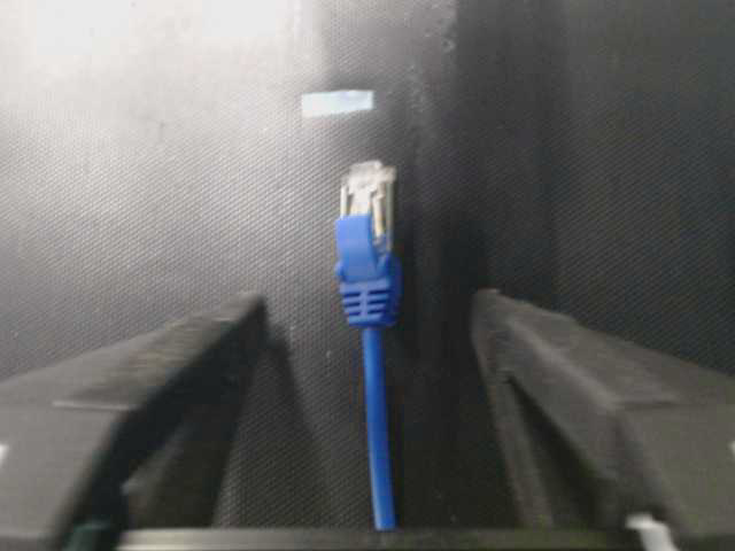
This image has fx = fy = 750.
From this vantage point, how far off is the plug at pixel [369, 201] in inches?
6.4

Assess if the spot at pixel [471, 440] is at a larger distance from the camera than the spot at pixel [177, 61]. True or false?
False

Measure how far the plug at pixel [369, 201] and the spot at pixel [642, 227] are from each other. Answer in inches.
2.5

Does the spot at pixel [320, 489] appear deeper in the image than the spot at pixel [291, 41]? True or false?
False

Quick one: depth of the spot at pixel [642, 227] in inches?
6.6

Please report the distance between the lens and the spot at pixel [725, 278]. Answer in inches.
6.5

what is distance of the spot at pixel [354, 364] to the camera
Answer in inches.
6.6

